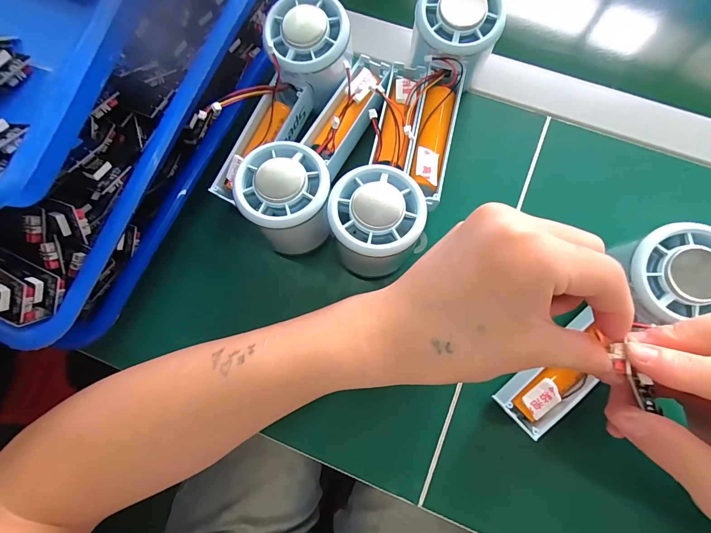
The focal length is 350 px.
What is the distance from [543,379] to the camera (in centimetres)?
20.8

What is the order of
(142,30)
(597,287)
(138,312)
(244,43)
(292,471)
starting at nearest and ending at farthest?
(597,287) < (142,30) < (138,312) < (244,43) < (292,471)

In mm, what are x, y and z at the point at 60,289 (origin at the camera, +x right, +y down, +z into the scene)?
(-170, 13, 200)

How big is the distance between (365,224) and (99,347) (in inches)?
7.88

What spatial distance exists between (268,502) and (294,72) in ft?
1.351

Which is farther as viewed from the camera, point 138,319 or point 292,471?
point 292,471

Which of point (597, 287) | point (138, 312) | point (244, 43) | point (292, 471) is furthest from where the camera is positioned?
point (292, 471)

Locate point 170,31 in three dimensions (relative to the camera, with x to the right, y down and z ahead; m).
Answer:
(-0.119, -0.151, 0.224)

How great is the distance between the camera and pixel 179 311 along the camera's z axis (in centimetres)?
25.5

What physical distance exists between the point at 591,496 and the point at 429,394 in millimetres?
119

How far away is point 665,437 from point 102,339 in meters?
0.320

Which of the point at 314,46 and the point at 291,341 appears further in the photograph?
the point at 314,46

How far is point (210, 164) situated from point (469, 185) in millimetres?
192

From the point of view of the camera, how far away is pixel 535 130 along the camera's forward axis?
0.273m

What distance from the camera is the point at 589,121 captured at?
10.68 inches

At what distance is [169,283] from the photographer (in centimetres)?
24.9

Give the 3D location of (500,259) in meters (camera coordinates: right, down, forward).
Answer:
(0.057, -0.003, 0.137)

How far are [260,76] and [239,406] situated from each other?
0.230m

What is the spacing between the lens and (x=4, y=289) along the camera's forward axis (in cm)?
18.7

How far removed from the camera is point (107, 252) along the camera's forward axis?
0.205 metres

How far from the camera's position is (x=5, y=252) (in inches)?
7.94

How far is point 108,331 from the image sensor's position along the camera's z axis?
0.233 metres

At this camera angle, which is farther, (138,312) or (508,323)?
(138,312)
